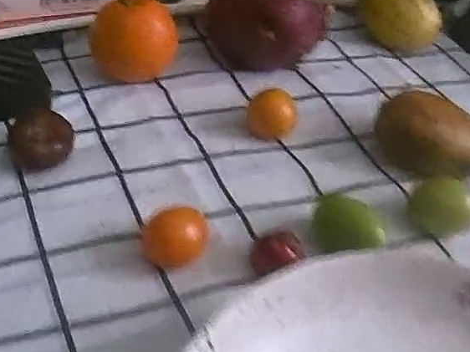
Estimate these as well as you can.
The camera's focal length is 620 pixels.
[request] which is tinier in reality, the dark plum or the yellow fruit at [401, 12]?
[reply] dark plum
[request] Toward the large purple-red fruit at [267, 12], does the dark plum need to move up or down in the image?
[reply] up
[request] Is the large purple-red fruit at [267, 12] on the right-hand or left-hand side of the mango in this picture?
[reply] left
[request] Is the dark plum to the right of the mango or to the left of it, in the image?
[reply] left
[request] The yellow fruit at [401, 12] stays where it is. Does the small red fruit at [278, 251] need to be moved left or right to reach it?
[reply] right
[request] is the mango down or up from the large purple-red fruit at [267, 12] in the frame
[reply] down
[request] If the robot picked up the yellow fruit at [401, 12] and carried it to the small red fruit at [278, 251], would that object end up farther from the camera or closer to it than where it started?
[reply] closer
